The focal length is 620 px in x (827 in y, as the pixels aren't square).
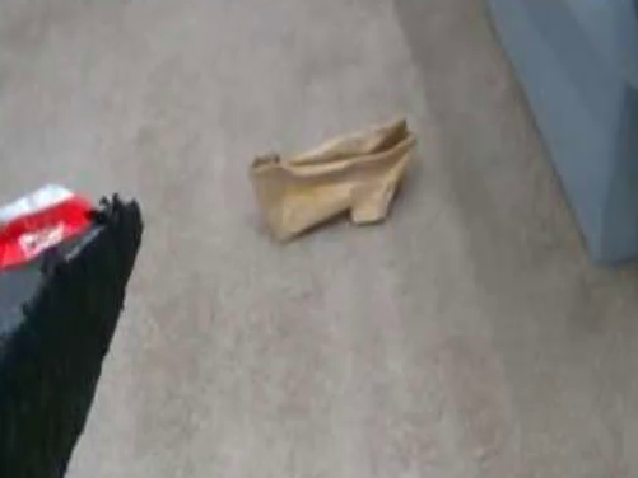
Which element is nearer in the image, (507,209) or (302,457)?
(302,457)

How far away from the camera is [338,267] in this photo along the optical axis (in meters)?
0.673

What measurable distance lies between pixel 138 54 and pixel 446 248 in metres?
0.590

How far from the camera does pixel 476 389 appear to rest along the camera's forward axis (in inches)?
22.18

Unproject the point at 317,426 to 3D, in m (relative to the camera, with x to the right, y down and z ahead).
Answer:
(0.000, 0.129, 0.575)

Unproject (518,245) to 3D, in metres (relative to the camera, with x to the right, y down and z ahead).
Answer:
(0.211, 0.005, 0.643)

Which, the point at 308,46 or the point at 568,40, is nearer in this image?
the point at 568,40

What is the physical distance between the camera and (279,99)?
0.861 meters

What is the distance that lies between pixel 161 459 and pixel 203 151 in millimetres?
341

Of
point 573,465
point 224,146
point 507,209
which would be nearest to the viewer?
point 573,465

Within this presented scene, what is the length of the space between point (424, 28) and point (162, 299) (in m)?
0.467

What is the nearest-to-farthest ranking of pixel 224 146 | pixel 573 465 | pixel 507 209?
pixel 573 465, pixel 507 209, pixel 224 146

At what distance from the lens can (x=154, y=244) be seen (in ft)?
2.452

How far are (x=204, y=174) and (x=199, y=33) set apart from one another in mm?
274

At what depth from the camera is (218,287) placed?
27.18 inches

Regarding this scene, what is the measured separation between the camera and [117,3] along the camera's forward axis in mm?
1106

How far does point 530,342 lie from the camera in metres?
0.579

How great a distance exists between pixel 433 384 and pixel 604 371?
152mm

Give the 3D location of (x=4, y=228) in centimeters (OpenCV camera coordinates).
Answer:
(-36.2, -1.0, 73.3)

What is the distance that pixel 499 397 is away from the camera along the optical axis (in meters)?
0.555

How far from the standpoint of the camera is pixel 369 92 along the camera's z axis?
0.830 metres

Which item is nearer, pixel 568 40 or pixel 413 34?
pixel 568 40

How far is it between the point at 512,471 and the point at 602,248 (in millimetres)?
194
